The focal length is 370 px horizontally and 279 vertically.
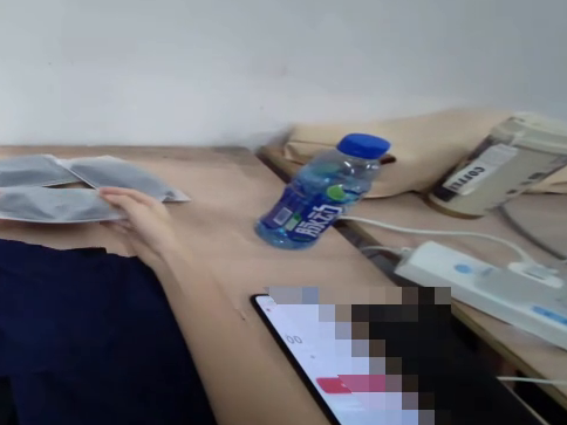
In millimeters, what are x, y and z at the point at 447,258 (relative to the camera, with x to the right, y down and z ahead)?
(161, 64, 655)

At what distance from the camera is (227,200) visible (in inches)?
26.09

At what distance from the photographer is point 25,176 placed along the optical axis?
477mm

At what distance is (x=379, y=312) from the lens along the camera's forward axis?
1.778 feet

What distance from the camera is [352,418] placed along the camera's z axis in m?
0.44

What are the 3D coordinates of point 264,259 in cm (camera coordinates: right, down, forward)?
(-1.8, 7.9, 57.3)

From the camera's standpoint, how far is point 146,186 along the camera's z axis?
563mm

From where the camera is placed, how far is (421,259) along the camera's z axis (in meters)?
0.63

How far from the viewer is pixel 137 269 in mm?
459

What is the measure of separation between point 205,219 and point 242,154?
10.21 inches

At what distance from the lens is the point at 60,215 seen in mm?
402

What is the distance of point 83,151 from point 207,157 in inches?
9.00

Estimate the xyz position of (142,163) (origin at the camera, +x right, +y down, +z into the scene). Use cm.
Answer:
(-19.4, -10.2, 65.3)

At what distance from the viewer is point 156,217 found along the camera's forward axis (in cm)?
40.3
